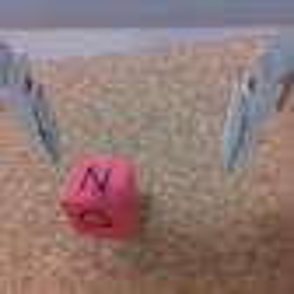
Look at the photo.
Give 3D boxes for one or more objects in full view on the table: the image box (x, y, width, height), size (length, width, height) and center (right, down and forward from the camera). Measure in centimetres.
- red letter cube: [63, 158, 77, 80]; [3.6, 3.6, 3.5]; [-2.6, 3.3, 23.1] cm

